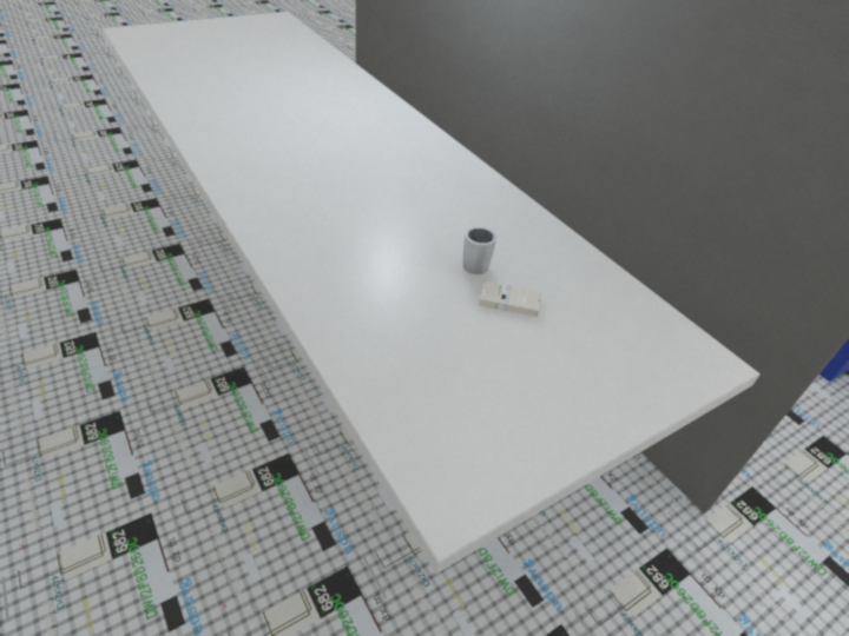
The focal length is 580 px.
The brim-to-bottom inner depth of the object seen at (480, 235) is 0.065 m.
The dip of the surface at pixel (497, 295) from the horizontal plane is 1°.
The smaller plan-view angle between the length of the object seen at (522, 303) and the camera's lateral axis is 12°.
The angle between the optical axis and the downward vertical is 47°.
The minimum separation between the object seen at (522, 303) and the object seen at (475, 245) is 0.033 m.
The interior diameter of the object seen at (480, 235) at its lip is 0.044 m.
